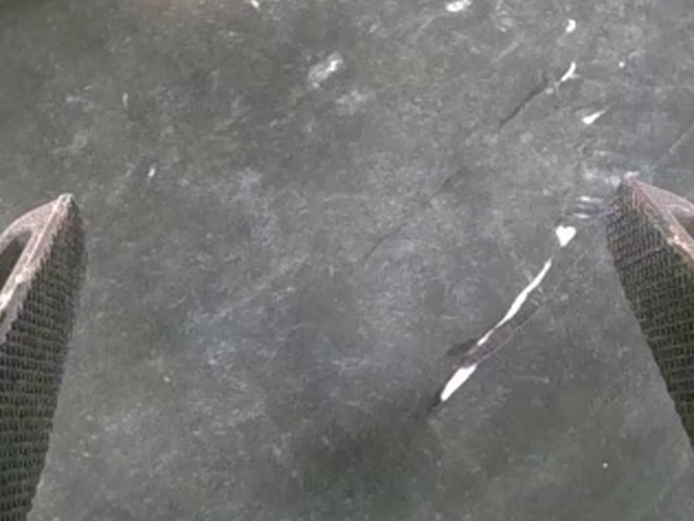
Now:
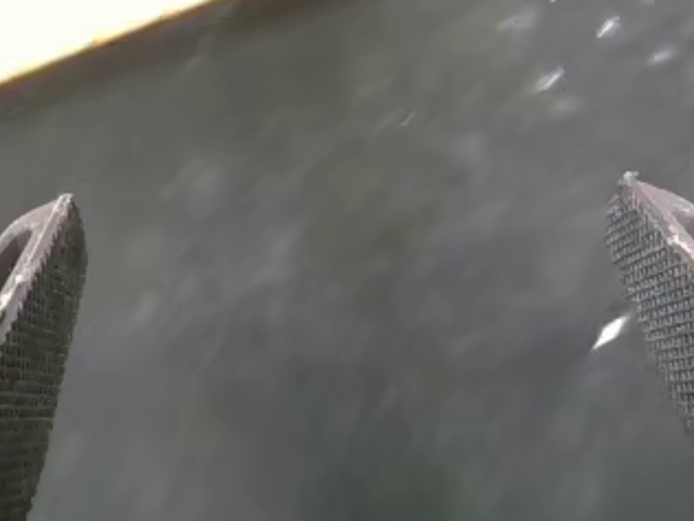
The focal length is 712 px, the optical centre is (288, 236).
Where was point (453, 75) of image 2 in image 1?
[198, 91]
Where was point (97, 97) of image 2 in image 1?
out of view
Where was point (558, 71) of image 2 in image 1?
[334, 53]
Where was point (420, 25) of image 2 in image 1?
[138, 26]
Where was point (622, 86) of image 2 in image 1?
[415, 57]
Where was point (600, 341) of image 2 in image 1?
[445, 396]
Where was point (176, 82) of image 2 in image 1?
out of view
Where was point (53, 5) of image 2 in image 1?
out of view
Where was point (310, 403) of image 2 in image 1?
out of view
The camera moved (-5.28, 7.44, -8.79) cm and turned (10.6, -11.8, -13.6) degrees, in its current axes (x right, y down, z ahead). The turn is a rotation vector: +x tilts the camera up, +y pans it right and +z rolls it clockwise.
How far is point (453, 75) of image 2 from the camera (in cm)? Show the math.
In image 1: (198, 91)
Lens distortion: small
Corrected for the turn = (198, 91) rotated by (-10.6, 11.8, 13.6) degrees = (365, 225)
Parallax in y = 225 - 75 = 150 px
Pixels from centre = 225 - 236 = -11 px
Depth = (focal length · move down - pixels from centre · move ahead) / parallax = (712 · 7.44 - (-11) · (-8.79)) / 150 = (5297.28 - 96.69) / 150 = 5200.59 / 150 = 34.7 cm
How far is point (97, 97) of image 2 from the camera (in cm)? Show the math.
In image 1: out of view, so can't triangulate
Depth by eye ≈ 34.2 cm
